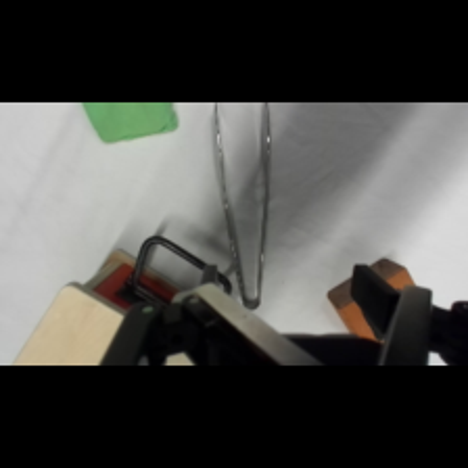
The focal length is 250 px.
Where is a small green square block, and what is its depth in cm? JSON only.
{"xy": [130, 120], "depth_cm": 26.6}
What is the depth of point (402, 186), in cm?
31.2
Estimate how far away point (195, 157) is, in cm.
29.1
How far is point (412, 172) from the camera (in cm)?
30.9
